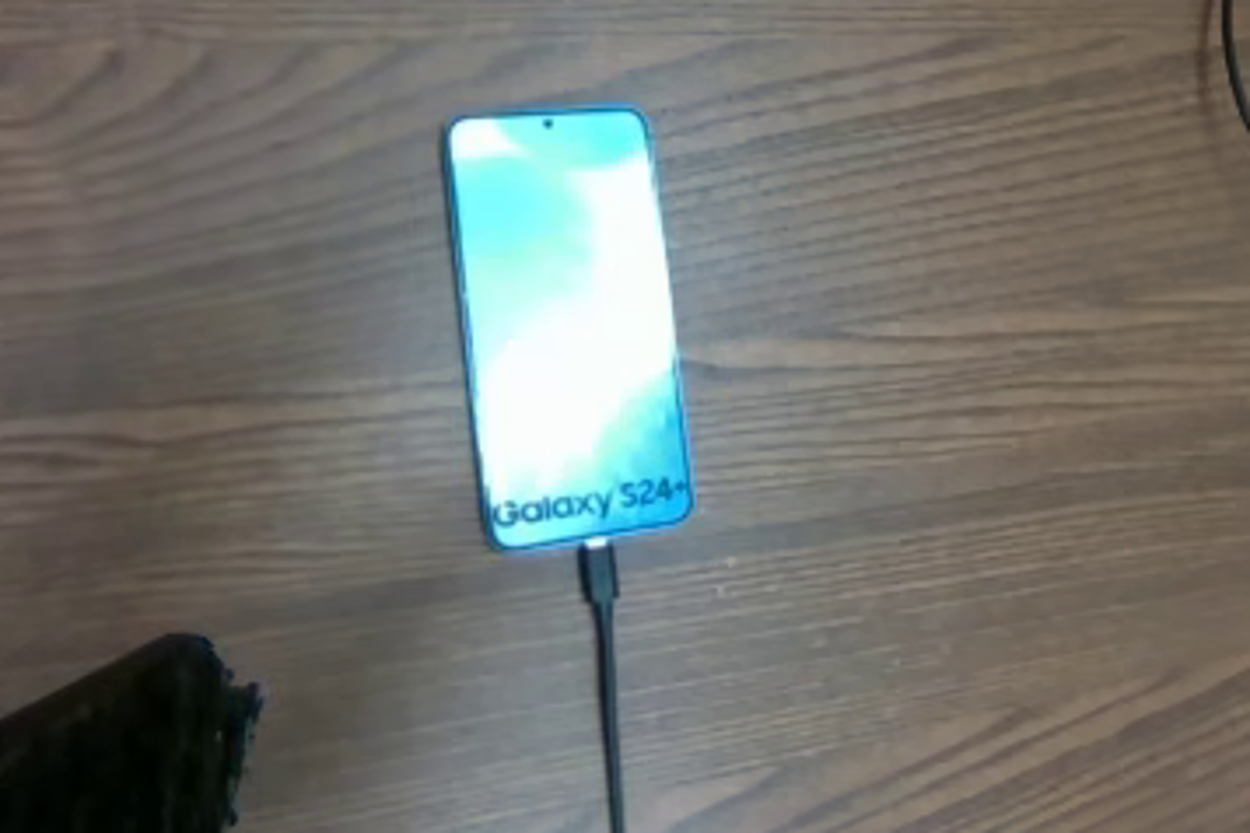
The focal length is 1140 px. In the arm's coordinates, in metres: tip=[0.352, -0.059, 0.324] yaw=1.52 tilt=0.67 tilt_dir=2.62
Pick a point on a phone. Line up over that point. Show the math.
Phone: pixel (551, 169)
Spot straight below the gripper: (474, 505)
Error right in the image ≈ 0.022 m
Error up in the image ≈ 0.121 m
Image right, in the arm's axes = (cos(yaw), sin(yaw)) = (cos(1.52), sin(1.52)) = (0.051, 0.999)
Image up, in the arm's axes = (-sin(yaw), cos(yaw)) = (-0.999, 0.051)
Move = error right * image right + error up * image up = 0.022 * (0.051, 0.999) + 0.121 * (-0.999, 0.051) = (-0.120, 0.028) m
Target = tip + move = (0.352, -0.059) + (-0.120, 0.028) = (0.232, -0.031) m
Length of the move = sqrt((-0.120)^2 + 0.028^2) = 0.123 m
Lined up to begin with (within 0.02 m)? 0.123 >= 0.02, so no
